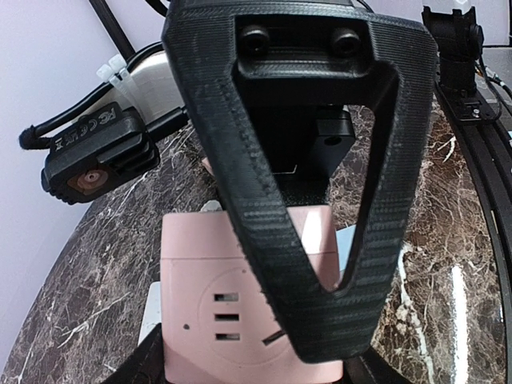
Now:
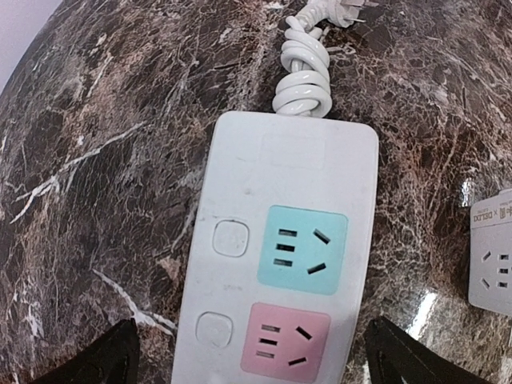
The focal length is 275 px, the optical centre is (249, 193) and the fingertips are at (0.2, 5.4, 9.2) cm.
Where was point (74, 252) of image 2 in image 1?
[95, 357]
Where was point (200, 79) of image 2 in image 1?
[153, 269]
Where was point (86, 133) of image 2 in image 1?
[102, 299]
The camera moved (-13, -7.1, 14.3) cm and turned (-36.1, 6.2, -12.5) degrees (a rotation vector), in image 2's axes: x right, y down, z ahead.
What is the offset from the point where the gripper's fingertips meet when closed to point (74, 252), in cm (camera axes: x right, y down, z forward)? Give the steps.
In image 1: (95, 357)
Lens distortion: too large to triangulate
Depth ≈ 16.6 cm
Right of the camera ≈ -12.5 cm
Down from the camera ≈ 4.2 cm
From the fingertips = (right, down, depth) − fingertips = (-12.5, 4.2, 16.6) − (0.2, 5.4, 9.2) = (-12.7, -1.2, 7.4) cm
Is that point where the fingertips would close? no
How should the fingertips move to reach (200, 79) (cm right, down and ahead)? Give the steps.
In image 1: (153, 269)
Lens distortion: too large to triangulate
Depth ≈ 17.3 cm
Right of the camera ≈ -3.3 cm
Down from the camera ≈ -7.7 cm
From the fingertips = (right, down, depth) − fingertips = (-3.3, -7.7, 17.3) − (0.2, 5.4, 9.2) = (-3.5, -13.1, 8.1) cm
Is that point where the fingertips would close? no
